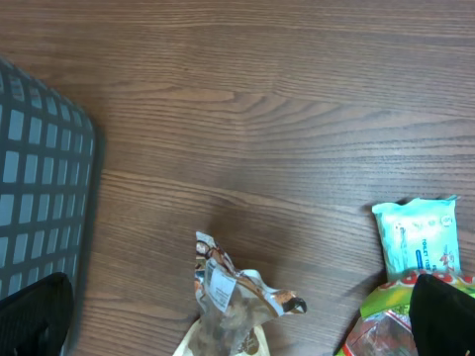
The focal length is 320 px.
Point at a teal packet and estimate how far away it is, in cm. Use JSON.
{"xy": [417, 223], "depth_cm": 32.4}
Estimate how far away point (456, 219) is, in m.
0.35
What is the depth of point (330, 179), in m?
0.38
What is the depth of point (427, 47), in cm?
36.5
